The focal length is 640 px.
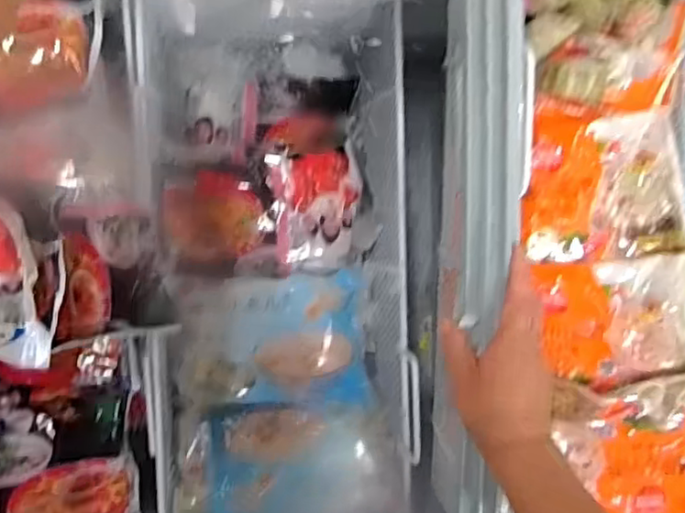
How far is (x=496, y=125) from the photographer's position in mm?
471

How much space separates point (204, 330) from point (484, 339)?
327 mm

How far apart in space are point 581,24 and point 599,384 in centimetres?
34.5

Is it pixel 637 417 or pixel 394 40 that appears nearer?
pixel 637 417

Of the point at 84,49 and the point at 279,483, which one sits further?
the point at 279,483

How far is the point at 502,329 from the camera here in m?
0.472

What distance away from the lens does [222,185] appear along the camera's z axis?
2.185 ft

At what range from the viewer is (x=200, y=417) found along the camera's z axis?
0.686 meters

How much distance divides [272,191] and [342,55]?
0.729 feet

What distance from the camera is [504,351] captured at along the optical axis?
0.467m

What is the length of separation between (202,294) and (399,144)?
26.6cm

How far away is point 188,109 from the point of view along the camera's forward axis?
0.743m

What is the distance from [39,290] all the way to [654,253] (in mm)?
579

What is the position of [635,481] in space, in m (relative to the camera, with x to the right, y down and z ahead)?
(0.273, 0.210, 0.606)

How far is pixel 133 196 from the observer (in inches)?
24.28

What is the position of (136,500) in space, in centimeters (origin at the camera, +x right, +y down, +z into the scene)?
(-21.3, 25.2, 65.8)

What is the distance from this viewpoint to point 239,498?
676mm

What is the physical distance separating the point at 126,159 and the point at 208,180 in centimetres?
8.5

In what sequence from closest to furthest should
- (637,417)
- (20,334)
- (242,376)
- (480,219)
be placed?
(480,219), (20,334), (637,417), (242,376)

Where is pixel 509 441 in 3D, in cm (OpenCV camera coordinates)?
(11.5, 12.7, 44.5)

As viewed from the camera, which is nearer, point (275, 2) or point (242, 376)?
point (275, 2)

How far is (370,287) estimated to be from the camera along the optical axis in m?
0.772

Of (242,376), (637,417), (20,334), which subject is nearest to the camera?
(20,334)
